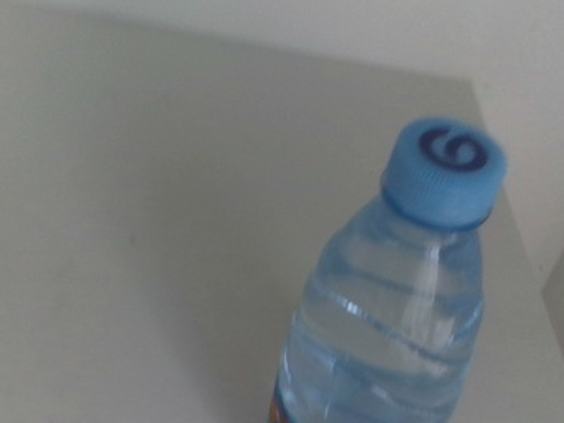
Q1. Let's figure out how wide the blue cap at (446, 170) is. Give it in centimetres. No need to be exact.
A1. 3 cm

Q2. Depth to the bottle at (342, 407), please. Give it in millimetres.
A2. 249 mm

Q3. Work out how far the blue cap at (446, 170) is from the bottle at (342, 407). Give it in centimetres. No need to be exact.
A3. 9 cm

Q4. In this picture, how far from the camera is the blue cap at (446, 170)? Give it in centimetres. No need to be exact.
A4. 20 cm

